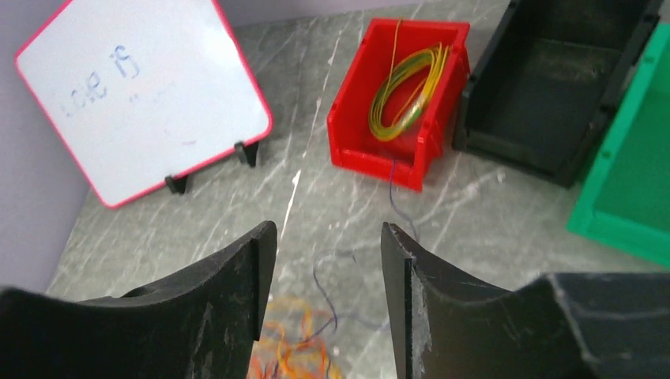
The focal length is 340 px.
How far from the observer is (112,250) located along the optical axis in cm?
61.1

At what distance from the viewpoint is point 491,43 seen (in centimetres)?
33.9

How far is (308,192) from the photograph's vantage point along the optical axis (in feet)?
1.546

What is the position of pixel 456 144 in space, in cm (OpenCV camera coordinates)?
(12.4, -4.7, 37.0)

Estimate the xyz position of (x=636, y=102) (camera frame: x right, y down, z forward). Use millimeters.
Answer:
(235, -68, 270)

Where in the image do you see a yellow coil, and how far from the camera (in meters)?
(407, 91), 0.446 meters

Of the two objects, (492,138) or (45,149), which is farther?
(45,149)

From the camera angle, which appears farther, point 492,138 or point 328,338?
point 328,338

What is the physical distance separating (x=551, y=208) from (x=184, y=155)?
499 millimetres

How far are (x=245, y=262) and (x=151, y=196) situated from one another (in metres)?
0.596

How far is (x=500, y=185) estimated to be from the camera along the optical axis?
36.9cm

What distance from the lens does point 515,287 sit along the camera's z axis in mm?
334

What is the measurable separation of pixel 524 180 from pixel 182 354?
0.374 m

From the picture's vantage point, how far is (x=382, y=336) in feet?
1.223

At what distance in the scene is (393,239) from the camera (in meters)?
0.117

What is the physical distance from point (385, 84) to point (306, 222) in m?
0.211

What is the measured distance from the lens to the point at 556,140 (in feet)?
1.170

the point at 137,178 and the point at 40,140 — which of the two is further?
the point at 40,140
